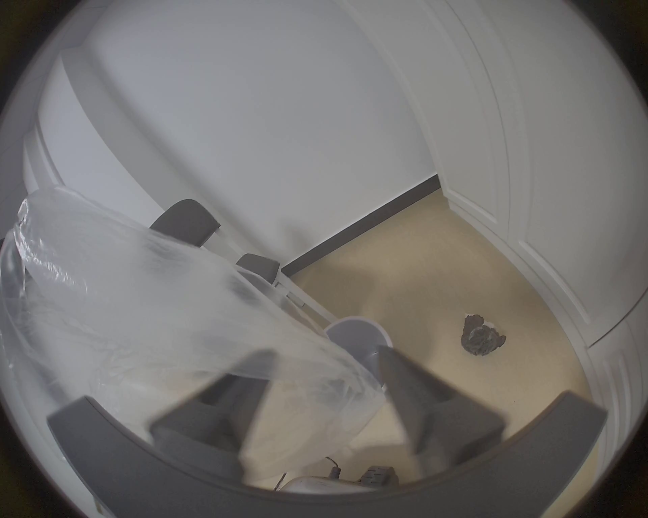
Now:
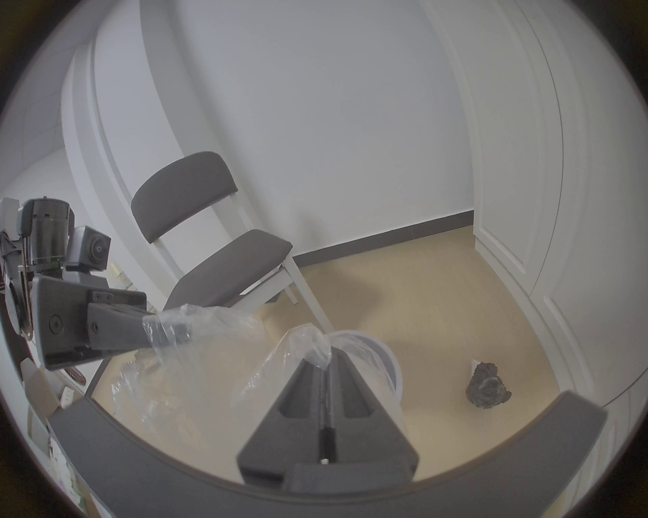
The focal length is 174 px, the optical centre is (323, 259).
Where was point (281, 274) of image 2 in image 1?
[278, 289]
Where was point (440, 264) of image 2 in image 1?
[420, 233]
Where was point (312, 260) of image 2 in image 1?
[306, 262]
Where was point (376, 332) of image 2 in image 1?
[376, 311]
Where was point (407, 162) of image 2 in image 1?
[363, 149]
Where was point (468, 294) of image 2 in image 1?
[451, 254]
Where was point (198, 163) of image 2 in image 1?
[178, 214]
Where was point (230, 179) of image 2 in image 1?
[211, 218]
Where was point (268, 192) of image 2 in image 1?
[248, 215]
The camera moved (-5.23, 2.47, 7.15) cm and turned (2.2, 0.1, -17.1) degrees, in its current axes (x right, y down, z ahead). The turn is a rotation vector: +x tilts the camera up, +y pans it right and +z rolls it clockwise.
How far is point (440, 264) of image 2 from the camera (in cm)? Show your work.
In image 1: (420, 233)
Lens distortion: too large to triangulate
Depth ~ 70.1 cm
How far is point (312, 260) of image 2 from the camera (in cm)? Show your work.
In image 1: (306, 262)
Lens distortion: small
With the camera's turn undone = (306, 262) rotated by (-2.2, -0.1, 17.1) degrees = (305, 263)
Parallax in x = 305 - 312 = -7 px, too small to triangulate
Depth ~ 109.8 cm
